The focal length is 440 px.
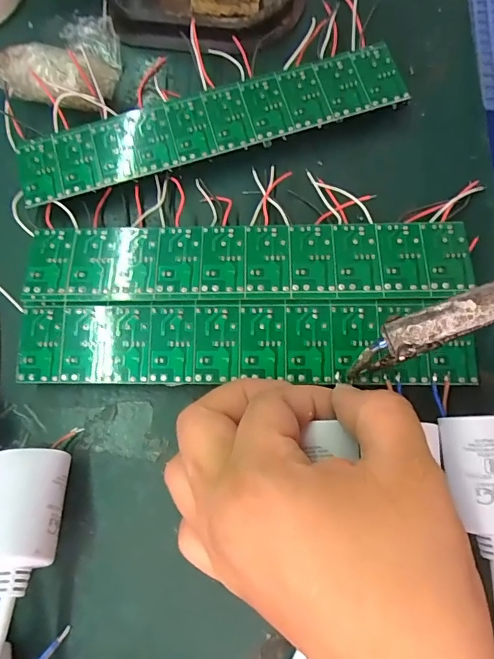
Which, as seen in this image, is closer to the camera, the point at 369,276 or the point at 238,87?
the point at 369,276

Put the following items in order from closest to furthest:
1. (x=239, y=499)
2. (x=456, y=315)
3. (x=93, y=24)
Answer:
1. (x=239, y=499)
2. (x=456, y=315)
3. (x=93, y=24)

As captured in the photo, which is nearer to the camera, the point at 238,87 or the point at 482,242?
the point at 482,242

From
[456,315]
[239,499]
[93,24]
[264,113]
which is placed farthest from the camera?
[93,24]

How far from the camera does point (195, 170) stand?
230 mm

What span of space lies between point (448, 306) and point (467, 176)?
0.11 metres

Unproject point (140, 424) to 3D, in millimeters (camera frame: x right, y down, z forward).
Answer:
(-49, 43, 200)

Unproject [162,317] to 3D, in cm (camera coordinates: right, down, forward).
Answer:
(-3.8, -0.5, 19.8)

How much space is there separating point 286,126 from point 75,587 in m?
0.23

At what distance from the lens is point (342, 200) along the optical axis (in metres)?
0.22

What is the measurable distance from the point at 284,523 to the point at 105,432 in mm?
109

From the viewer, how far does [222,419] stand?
0.16 m

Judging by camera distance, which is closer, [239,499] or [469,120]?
[239,499]

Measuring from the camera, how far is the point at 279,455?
134 millimetres

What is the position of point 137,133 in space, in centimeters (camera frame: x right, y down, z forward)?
(-5.6, -10.1, 22.5)

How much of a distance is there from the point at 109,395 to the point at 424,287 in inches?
5.93

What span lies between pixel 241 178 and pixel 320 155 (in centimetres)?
4.3

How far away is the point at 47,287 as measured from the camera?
0.648ft

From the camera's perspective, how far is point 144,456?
196mm

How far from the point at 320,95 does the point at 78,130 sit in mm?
127

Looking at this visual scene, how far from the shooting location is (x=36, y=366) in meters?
0.20

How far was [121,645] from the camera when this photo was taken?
0.17m

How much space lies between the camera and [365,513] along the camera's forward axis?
0.12m
